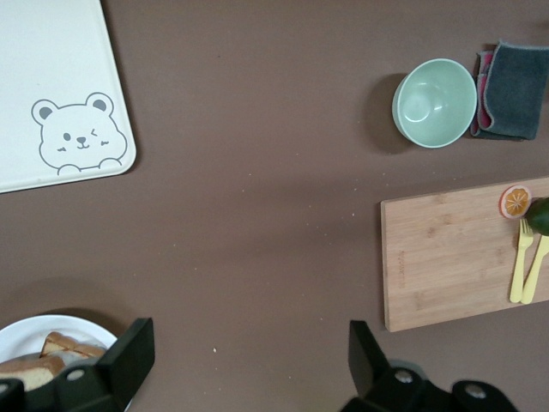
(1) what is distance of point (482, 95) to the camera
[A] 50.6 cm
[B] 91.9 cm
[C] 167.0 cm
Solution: A
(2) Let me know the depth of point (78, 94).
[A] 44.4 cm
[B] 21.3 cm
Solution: A
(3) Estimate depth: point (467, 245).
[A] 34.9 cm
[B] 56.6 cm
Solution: B
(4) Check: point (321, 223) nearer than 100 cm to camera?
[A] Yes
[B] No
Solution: A
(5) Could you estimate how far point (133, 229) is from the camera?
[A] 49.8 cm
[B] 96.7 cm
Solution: A
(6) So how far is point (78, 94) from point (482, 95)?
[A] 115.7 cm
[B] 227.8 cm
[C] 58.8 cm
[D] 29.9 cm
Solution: C
